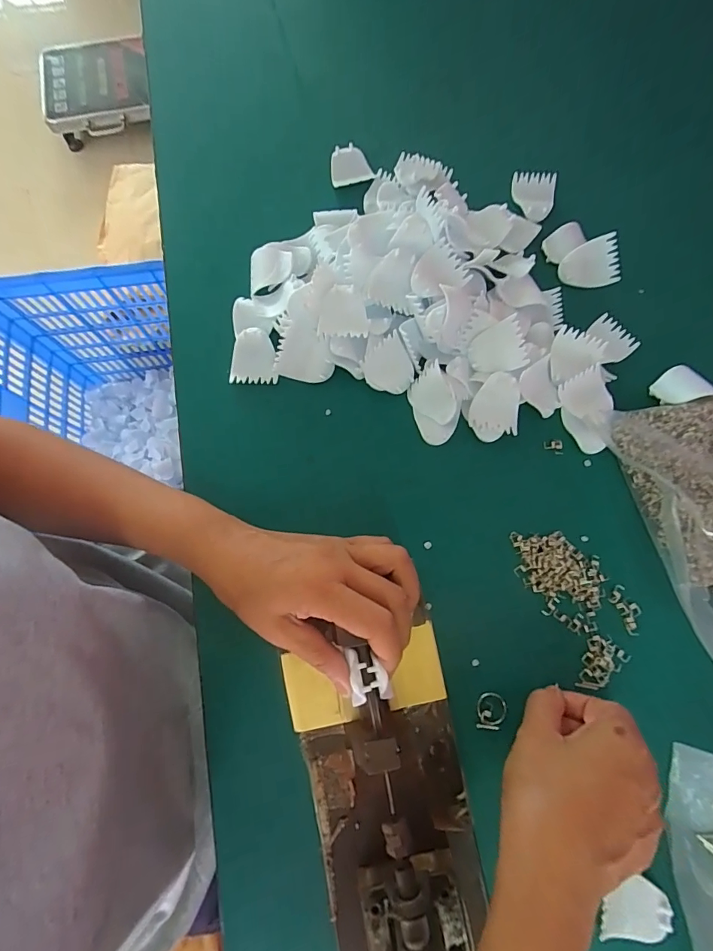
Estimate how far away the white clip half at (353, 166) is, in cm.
41.6
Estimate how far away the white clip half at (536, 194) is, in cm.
41.4
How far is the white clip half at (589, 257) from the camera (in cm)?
38.7
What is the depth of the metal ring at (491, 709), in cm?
30.7
